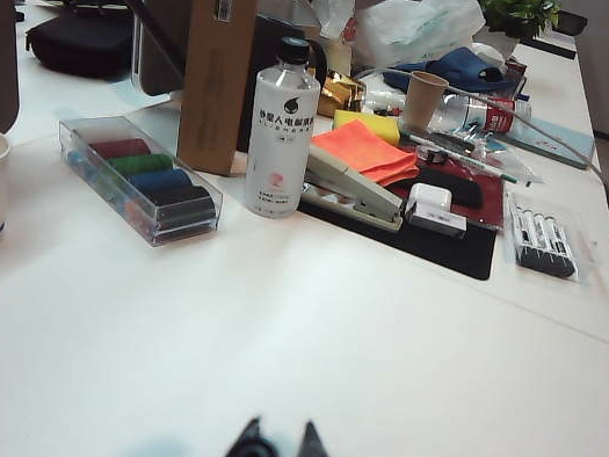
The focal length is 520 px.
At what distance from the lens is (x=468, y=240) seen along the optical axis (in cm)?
64.5

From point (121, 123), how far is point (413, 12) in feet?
3.015

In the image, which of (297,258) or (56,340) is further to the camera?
(297,258)

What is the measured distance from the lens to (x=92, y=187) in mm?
576

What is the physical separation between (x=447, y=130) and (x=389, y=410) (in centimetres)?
72.5

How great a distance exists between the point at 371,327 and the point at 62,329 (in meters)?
0.249

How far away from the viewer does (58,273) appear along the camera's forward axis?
1.474 feet

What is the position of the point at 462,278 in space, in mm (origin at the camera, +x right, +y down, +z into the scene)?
(174, 56, 571)

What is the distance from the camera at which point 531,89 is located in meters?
1.599

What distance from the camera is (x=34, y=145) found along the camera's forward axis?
0.632 m

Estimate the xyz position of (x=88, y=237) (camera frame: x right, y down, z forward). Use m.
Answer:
(-0.200, 0.008, 0.502)

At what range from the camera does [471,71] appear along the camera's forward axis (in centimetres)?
109.5

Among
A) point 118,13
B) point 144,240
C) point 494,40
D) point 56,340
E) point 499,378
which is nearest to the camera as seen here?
point 56,340

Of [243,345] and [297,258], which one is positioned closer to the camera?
[243,345]

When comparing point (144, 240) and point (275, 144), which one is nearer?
point (144, 240)

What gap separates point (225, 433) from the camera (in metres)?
0.348

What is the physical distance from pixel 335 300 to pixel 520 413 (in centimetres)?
18.2

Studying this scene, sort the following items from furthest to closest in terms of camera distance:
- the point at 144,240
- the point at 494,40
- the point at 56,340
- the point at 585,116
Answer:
the point at 494,40, the point at 585,116, the point at 144,240, the point at 56,340

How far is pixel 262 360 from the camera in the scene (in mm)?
410

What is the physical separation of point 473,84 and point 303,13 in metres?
0.445

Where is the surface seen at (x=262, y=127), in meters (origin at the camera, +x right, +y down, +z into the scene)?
(-0.043, -0.104, 0.544)

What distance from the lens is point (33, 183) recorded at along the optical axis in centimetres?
56.0

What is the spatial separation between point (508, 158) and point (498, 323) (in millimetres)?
500
